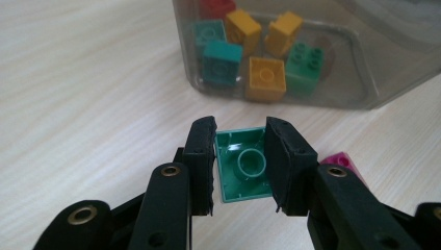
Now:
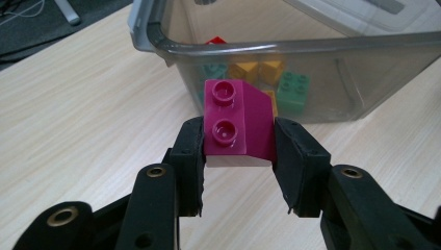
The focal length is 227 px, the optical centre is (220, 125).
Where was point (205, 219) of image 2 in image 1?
hidden
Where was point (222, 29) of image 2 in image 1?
out of view
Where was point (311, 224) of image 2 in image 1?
hidden
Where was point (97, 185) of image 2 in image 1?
[41, 151]
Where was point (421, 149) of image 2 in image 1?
[436, 151]
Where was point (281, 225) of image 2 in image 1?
[277, 223]
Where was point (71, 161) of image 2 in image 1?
[8, 116]
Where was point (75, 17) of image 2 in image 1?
out of view
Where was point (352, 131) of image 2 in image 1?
[363, 122]
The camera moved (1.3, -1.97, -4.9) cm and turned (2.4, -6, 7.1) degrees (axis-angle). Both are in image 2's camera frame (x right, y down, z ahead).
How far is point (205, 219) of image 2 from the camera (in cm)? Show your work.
In image 1: hidden, so can't triangulate
Depth: about 21.5 cm
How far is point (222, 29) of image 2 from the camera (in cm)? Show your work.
In image 1: out of view, so can't triangulate
Depth: about 32.3 cm
